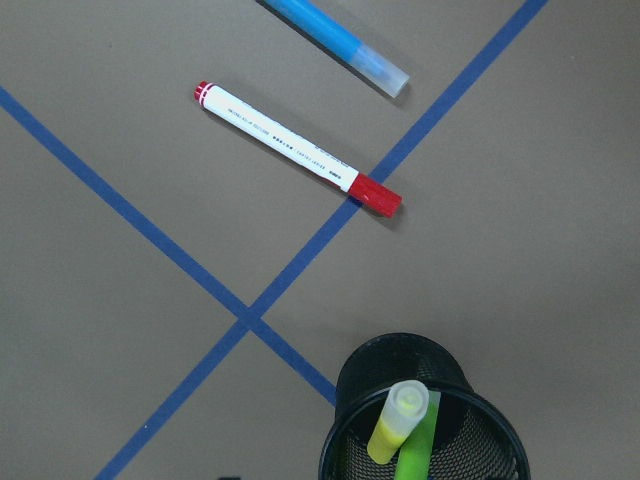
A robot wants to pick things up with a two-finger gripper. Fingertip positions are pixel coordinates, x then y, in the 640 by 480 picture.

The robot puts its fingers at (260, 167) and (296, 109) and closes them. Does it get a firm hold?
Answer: Yes

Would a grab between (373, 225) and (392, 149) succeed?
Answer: No

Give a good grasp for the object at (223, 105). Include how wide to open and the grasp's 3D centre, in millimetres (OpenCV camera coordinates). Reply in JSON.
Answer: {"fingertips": [[282, 175], [312, 123]], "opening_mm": 37, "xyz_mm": [-14, -55, 286]}

